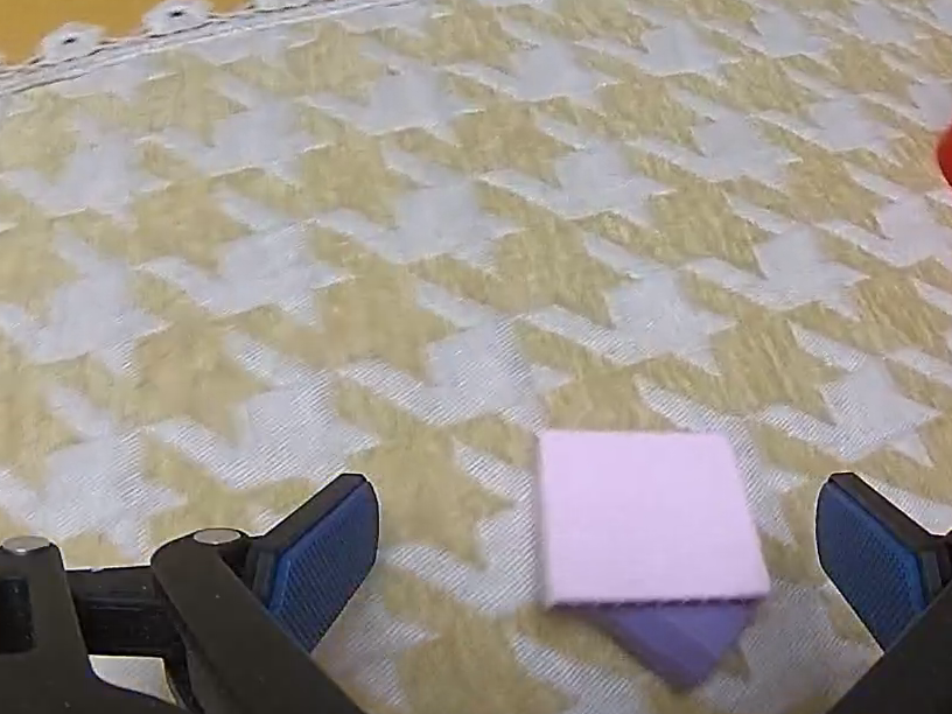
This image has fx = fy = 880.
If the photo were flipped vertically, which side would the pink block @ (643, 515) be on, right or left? right
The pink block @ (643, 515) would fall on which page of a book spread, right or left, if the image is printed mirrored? left
